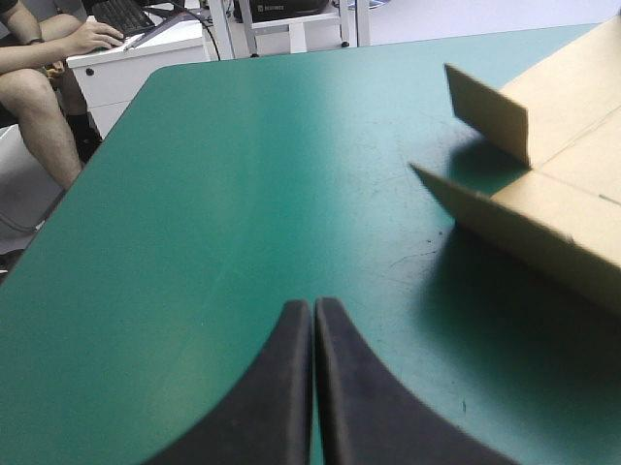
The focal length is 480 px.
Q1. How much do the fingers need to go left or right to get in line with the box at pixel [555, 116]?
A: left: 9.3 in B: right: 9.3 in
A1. B: right: 9.3 in

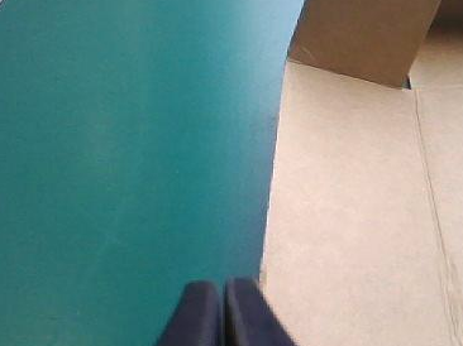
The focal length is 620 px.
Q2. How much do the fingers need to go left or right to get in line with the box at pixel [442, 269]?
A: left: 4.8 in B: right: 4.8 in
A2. B: right: 4.8 in

